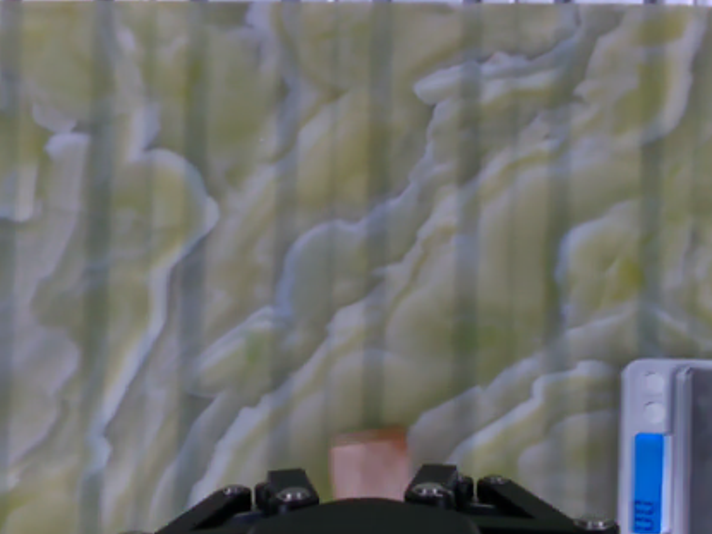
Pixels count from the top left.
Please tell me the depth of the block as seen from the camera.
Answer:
I'd estimate 12.1 in.
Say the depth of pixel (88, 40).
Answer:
It's 13.4 in away.
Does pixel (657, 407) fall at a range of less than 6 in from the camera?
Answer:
no
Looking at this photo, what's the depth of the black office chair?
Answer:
I can't see the black office chair here.
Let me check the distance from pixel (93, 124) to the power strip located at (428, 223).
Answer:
I'd need a view that shows the power strip, and this one doesn't.
